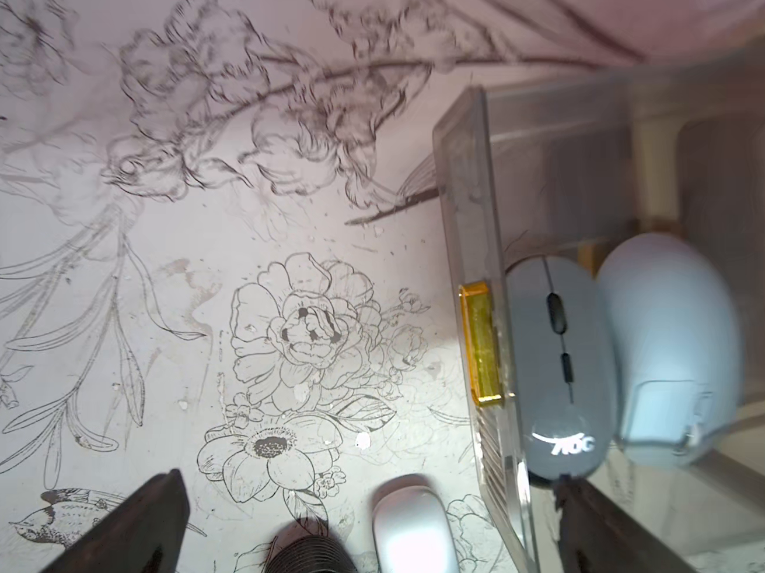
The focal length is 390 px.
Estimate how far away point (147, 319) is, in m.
0.262
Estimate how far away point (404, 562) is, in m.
0.274
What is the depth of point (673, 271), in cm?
18.7
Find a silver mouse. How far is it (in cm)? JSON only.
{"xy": [419, 567], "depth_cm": 27.5}
